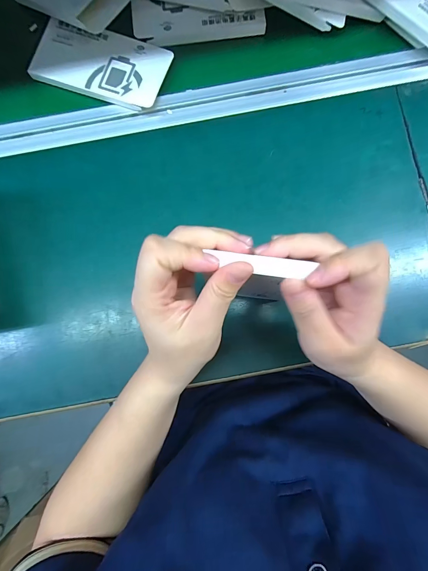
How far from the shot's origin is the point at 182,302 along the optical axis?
19.0cm

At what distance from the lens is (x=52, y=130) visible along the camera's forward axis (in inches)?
13.62

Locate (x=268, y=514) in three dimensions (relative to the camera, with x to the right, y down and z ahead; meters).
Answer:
(0.038, 0.156, 0.193)

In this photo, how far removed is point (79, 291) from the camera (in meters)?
0.323

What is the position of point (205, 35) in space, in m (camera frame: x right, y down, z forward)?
(-0.011, -0.299, 0.338)

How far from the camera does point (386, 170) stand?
324 mm

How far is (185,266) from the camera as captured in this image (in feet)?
0.554

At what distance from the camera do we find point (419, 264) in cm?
31.4

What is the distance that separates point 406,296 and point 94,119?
422 mm

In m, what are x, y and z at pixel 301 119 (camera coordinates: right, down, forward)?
(0.105, -0.199, 0.338)

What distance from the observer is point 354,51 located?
13.87 inches

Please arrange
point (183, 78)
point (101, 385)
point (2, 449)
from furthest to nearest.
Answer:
point (2, 449) → point (183, 78) → point (101, 385)

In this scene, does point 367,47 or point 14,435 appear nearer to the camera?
point 367,47

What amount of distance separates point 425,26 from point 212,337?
42.4cm

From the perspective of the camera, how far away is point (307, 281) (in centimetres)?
17.4

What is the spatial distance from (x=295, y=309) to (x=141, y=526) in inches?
7.61

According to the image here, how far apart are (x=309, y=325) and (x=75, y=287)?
0.863ft

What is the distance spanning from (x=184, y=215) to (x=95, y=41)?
232 millimetres

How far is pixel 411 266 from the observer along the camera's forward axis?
313mm

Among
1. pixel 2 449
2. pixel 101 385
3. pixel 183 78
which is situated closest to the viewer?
pixel 101 385

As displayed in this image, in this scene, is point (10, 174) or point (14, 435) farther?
point (14, 435)

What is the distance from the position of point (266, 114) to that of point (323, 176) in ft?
0.345
